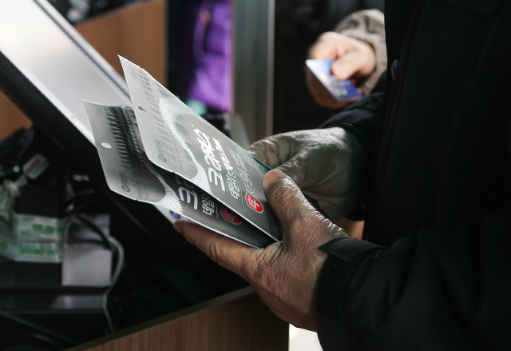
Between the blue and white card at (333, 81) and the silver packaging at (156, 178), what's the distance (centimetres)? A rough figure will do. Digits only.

43

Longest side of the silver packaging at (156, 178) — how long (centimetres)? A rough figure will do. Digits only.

17

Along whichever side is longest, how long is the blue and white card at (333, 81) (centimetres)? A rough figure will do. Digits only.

9

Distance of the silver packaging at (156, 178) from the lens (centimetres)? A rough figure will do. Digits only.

43

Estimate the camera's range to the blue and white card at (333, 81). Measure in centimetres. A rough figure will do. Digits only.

80

